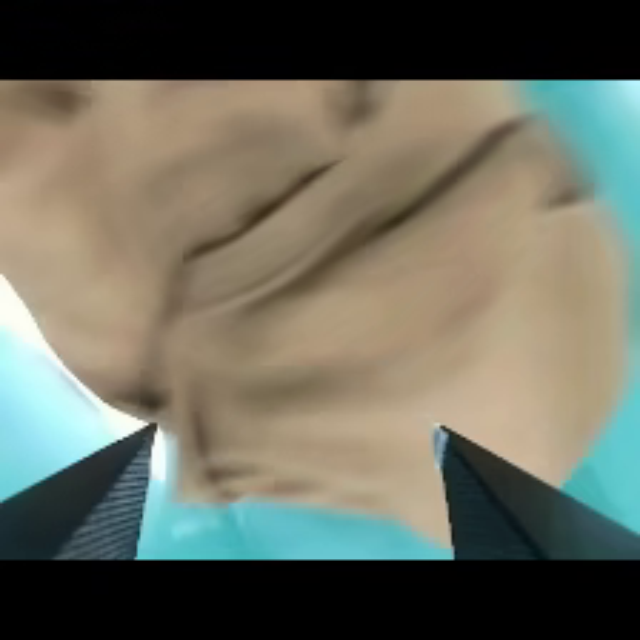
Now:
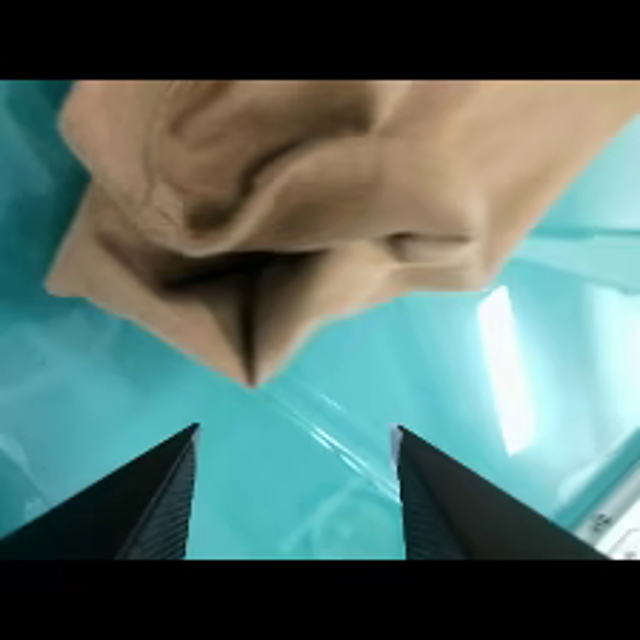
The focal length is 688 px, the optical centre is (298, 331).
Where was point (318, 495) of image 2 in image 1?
out of view
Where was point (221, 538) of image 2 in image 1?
out of view
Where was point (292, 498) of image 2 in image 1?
out of view
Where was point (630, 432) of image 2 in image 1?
out of view
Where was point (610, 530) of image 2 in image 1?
out of view
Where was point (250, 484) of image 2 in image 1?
out of view
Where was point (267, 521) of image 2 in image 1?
out of view
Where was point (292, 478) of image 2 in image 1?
out of view
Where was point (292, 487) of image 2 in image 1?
out of view
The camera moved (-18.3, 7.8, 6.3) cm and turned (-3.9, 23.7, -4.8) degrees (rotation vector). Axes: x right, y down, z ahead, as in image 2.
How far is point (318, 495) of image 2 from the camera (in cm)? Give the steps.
Same point in image 1: out of view, so can't triangulate
Estimated depth ≈ 28.8 cm
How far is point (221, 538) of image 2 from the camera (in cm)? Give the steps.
Same point in image 1: out of view, so can't triangulate
Estimated depth ≈ 26.6 cm
